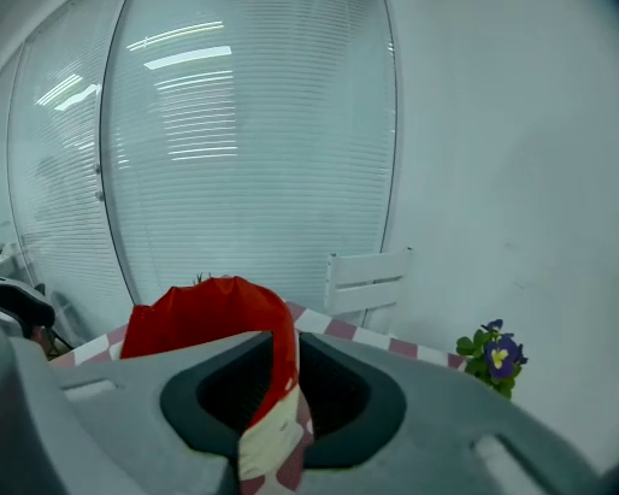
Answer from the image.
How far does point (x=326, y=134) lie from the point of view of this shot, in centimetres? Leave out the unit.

52.6

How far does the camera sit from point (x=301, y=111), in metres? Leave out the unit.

0.490

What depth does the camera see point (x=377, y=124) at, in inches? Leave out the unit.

20.8

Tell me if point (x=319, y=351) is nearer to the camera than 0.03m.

No.

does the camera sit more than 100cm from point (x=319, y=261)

No.

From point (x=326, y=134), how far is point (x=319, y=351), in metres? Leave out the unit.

0.608

